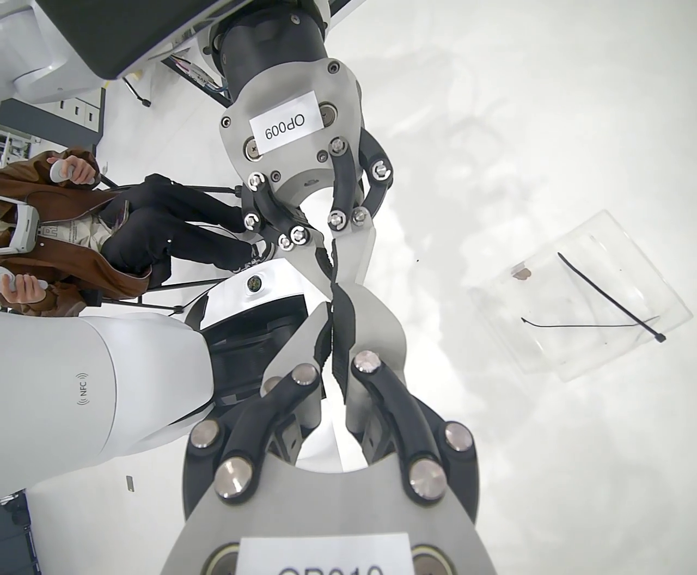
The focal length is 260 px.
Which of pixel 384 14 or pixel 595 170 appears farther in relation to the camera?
pixel 384 14

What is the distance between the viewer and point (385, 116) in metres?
0.314

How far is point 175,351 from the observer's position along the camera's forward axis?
438 mm

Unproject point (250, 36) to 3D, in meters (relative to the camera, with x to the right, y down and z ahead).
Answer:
(-0.042, -0.117, 0.115)

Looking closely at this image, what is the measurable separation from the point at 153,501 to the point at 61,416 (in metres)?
1.860

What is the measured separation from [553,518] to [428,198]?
31.9 centimetres

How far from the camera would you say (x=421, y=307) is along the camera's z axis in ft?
0.926

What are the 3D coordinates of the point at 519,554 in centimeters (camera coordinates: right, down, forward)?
(16.6, 24.6, 22.2)

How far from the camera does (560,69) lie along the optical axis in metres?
0.223

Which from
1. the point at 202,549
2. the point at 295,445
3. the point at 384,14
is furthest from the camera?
the point at 384,14

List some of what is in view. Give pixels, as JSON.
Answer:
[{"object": "clear plastic tray", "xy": [645, 264]}]

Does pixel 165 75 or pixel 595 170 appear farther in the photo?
pixel 165 75

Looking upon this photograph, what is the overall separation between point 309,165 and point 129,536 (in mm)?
2699

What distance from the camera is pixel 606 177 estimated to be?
206 mm

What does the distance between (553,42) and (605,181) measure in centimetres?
15.1

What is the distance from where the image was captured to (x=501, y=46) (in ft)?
0.818

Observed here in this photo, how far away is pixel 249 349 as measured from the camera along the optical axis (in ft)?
2.601

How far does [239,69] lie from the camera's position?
0.122 meters
